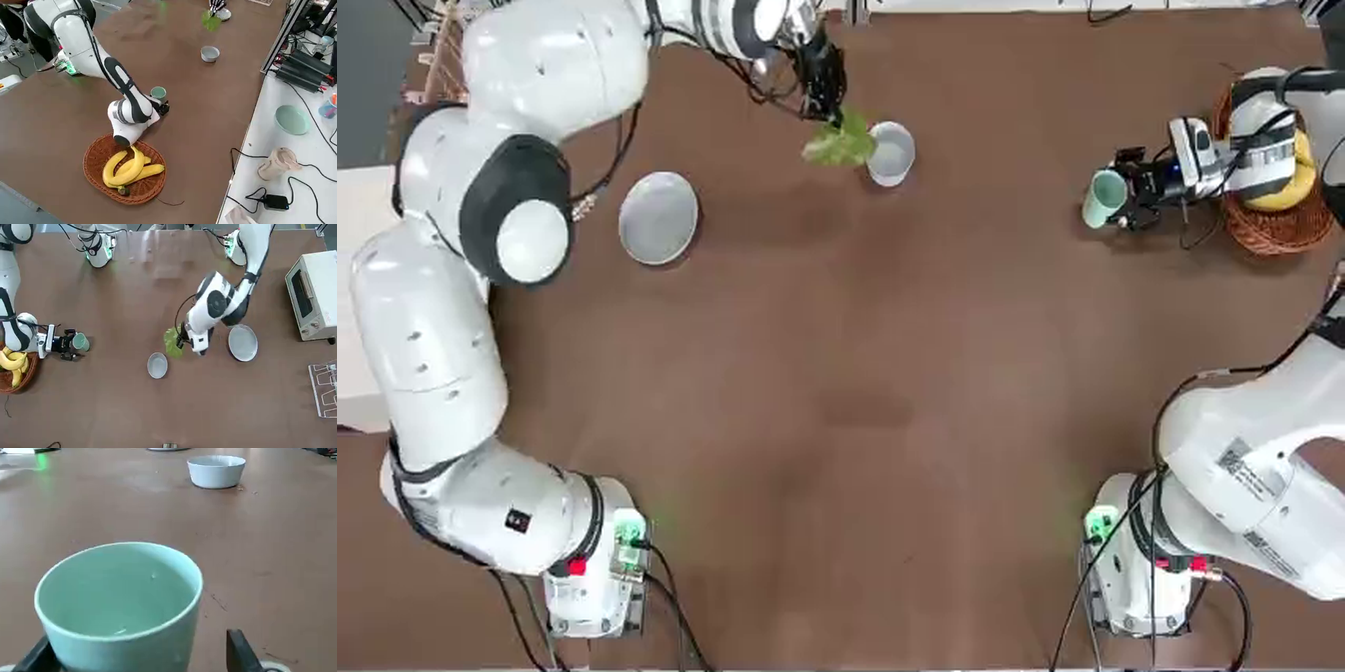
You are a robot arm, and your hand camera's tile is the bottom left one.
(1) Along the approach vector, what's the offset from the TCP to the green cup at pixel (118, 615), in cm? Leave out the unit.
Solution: 0.8
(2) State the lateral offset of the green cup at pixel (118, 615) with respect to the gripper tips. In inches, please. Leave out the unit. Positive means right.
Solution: -0.7
